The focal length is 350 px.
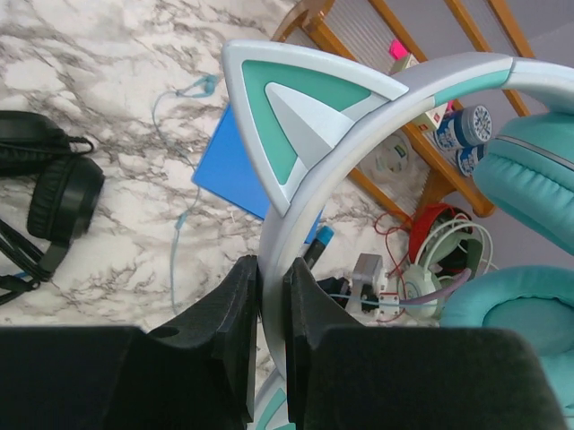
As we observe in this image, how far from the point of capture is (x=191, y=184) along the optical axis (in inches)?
20.45

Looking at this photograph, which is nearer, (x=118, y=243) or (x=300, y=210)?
(x=300, y=210)

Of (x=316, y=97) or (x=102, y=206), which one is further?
(x=102, y=206)

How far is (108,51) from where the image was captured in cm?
46.4

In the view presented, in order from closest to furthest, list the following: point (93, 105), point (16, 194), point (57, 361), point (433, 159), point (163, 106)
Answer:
point (57, 361) → point (16, 194) → point (93, 105) → point (163, 106) → point (433, 159)

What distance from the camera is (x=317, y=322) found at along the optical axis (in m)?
0.079

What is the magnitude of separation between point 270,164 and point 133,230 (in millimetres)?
417

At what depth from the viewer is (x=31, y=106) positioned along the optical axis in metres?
0.414

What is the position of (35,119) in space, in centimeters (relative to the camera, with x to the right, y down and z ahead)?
(-25.1, -9.8, 34.3)

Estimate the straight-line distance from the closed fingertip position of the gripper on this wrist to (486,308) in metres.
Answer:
0.119

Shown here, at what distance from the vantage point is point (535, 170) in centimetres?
12.5

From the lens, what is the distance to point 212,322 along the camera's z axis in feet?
0.259

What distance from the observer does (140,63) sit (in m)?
0.486

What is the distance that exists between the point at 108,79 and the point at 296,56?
1.508 ft

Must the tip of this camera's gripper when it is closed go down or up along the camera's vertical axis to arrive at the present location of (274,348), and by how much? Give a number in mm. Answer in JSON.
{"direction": "down", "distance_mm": 30}

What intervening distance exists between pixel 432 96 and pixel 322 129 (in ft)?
0.109

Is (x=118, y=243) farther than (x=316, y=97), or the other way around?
(x=118, y=243)

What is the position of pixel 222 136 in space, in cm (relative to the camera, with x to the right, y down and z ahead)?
(-10.4, -12.9, 54.6)

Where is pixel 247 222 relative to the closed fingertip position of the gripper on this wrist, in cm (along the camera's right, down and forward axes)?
(-6.1, -1.4, 42.0)

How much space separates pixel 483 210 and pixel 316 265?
34.5 centimetres

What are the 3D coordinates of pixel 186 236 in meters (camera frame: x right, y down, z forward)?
(-0.150, 0.026, 0.512)

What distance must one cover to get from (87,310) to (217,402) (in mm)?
449

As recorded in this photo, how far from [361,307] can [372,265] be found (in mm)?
46

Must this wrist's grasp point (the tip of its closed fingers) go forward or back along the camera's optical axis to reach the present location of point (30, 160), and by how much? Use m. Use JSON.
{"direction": "forward", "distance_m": 0.187}

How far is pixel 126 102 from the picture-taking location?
18.65 inches

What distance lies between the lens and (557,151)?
0.120 metres

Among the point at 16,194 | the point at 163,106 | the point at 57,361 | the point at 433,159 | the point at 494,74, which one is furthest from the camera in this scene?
the point at 433,159
